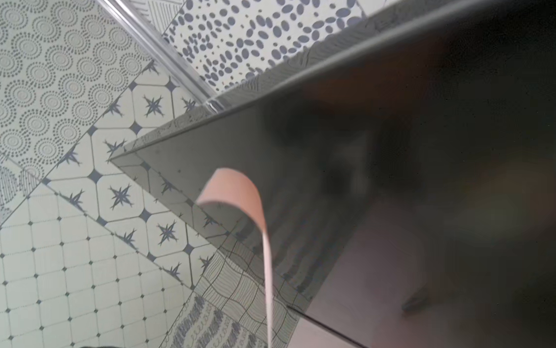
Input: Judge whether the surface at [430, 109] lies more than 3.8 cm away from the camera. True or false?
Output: true
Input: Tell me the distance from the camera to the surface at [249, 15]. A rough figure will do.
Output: 54 cm
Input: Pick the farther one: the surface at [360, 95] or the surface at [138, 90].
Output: the surface at [138, 90]
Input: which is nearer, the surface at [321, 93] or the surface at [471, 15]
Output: the surface at [471, 15]
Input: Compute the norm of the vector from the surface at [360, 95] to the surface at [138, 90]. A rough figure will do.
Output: 68 cm
